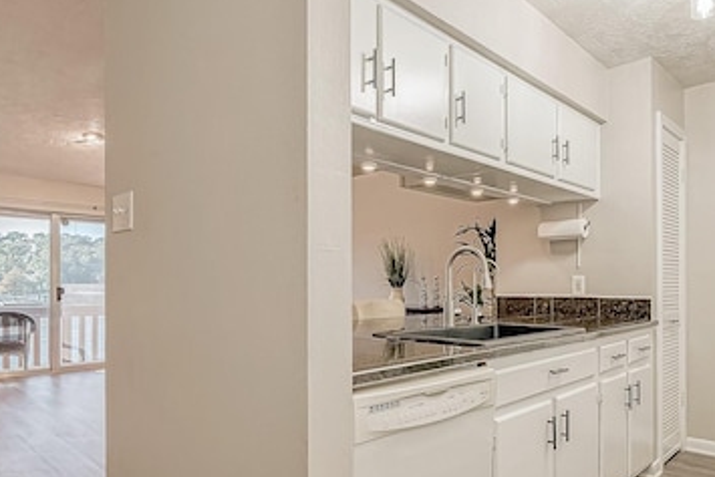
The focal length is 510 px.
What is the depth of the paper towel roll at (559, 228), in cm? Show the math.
Edges: (536, 230), (589, 229)
Physical span ≈ 32.2 cm
Apparent span = sqrt((589 - 536)^2 + (230 - 229)^2) = 53 px
Distance = focal length * physical span / apparent span = 510 * 32.2 / 53 = 309.8 cm
